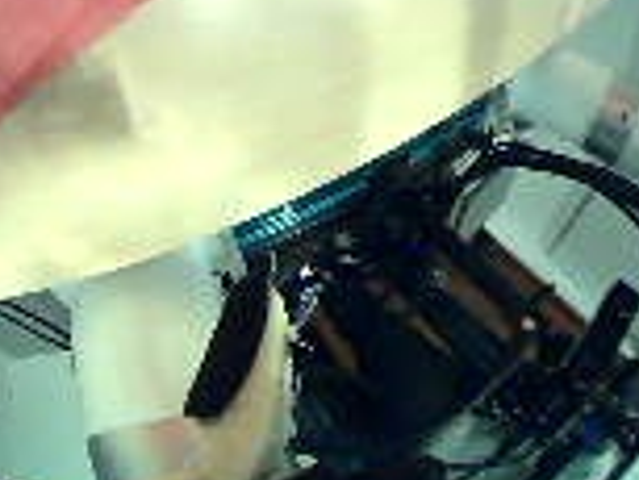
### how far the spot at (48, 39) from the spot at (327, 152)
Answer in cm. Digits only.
13.4

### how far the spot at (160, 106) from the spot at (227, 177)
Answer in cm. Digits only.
4.9

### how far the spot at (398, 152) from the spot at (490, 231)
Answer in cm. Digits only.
146.9

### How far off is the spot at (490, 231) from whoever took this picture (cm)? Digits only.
155.4

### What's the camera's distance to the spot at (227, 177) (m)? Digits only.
0.137

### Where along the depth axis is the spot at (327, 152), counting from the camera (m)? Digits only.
0.161

